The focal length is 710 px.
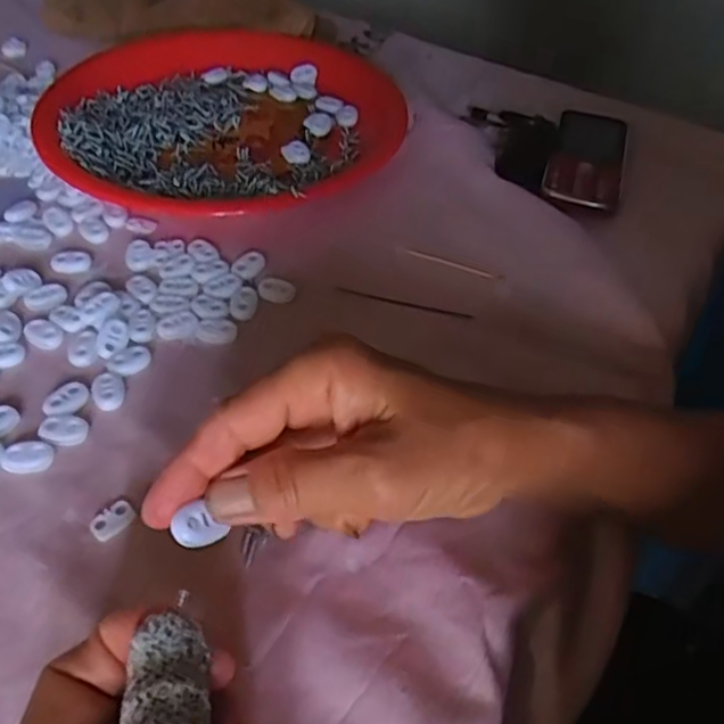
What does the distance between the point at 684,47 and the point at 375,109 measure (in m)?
0.717

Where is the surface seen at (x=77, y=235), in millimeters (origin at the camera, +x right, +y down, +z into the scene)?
(-173, -77, 432)

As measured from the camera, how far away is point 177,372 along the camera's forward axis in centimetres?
36.3

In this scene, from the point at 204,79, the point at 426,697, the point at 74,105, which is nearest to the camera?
the point at 426,697

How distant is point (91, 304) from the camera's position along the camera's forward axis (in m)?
0.380

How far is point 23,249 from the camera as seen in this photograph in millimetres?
423

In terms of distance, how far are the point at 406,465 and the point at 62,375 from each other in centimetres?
21.3

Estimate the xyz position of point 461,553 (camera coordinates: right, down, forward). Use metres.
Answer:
(0.042, 0.080, 0.296)

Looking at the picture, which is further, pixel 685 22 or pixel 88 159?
pixel 685 22

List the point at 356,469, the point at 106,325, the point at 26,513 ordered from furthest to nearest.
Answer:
the point at 106,325 > the point at 26,513 > the point at 356,469

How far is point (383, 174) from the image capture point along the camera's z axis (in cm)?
49.0

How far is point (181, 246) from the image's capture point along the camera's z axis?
16.80 inches

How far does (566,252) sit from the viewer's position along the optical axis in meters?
0.437

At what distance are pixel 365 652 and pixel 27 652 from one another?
128 mm

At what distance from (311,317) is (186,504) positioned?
0.181m

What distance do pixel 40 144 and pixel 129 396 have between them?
0.721ft

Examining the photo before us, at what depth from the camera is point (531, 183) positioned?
0.486 metres

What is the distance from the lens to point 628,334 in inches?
15.70

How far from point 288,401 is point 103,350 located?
16.4cm

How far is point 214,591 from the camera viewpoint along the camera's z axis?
29.0 centimetres

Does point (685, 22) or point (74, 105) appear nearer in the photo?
point (74, 105)

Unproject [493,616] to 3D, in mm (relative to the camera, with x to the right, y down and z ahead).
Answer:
(52, 100, 279)

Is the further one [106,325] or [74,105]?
[74,105]
